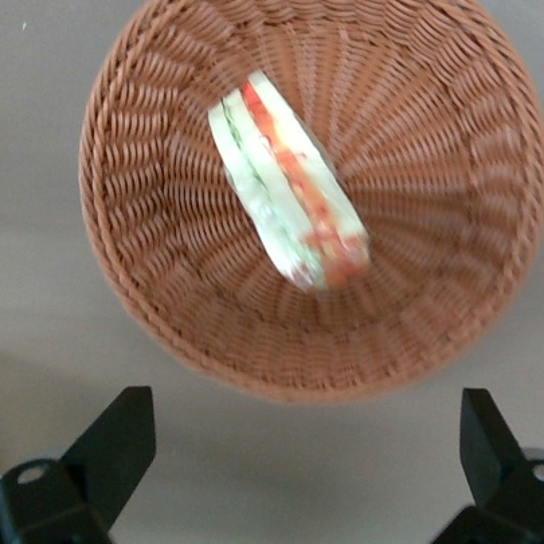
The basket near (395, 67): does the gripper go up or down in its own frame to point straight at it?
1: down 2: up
2

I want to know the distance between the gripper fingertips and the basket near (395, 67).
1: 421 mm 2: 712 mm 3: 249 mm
3

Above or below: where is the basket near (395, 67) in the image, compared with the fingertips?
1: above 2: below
1

